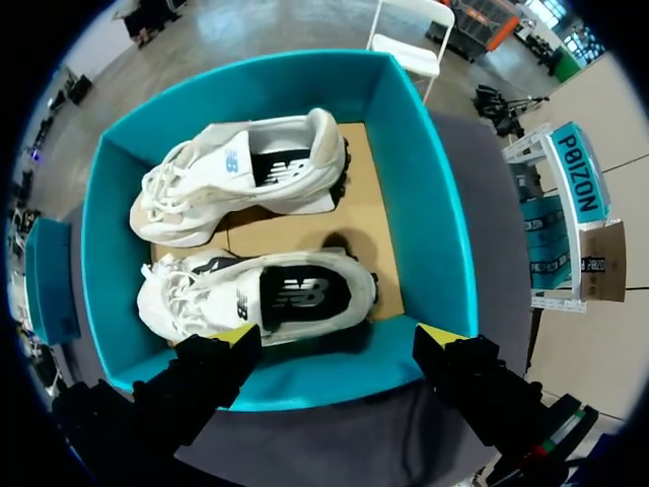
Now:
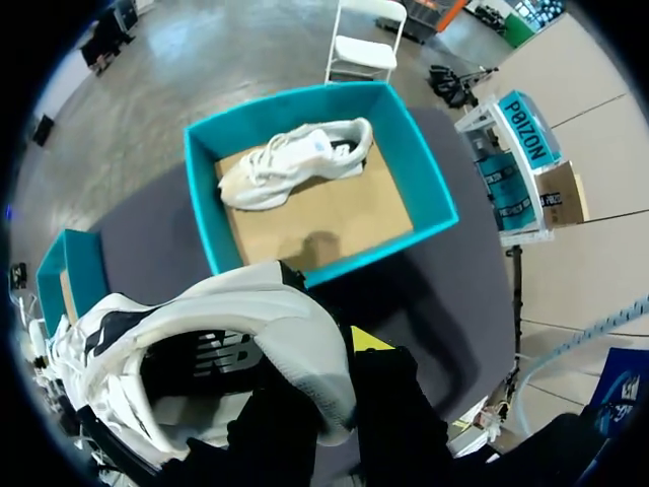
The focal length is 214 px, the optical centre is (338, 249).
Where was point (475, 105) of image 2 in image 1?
[520, 135]
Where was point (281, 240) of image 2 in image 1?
hidden
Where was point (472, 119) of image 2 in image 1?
[516, 150]
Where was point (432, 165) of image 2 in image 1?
[458, 225]
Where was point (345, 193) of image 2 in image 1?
[299, 239]
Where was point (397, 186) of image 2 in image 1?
[393, 238]
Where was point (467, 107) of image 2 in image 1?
[512, 136]
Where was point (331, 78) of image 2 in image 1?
hidden
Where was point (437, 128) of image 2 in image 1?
[479, 150]
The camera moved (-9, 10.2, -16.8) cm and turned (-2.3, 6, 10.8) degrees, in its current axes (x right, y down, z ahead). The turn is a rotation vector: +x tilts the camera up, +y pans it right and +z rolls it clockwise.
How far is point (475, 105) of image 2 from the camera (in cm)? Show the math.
In image 1: (520, 135)
Lens distortion: too large to triangulate
Estimated depth ≈ 156.7 cm
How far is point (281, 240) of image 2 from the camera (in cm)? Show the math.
In image 1: hidden, so can't triangulate
Estimated depth ≈ 38.8 cm
